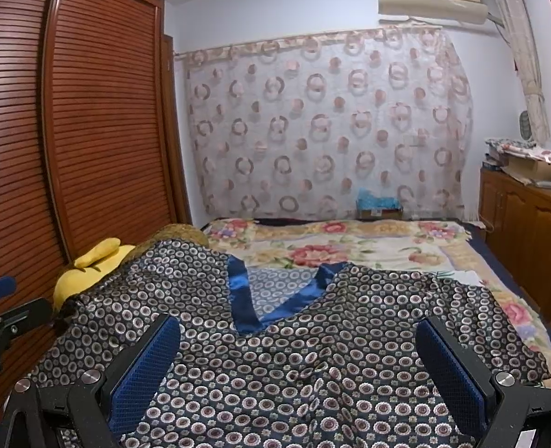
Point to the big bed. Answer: (402, 252)
